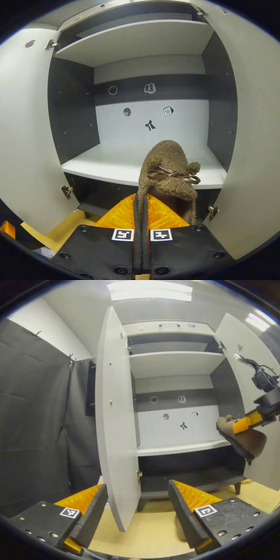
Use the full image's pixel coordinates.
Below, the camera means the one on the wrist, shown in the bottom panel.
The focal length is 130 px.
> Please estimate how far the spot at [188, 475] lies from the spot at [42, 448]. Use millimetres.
about 956 mm
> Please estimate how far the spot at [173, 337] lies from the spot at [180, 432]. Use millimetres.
about 602 mm
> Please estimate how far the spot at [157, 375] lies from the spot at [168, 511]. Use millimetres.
about 811 mm
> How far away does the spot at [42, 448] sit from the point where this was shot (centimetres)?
about 67.6 cm
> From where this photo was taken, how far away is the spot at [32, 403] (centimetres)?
about 63.9 cm
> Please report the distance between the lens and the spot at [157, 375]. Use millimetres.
about 710 mm
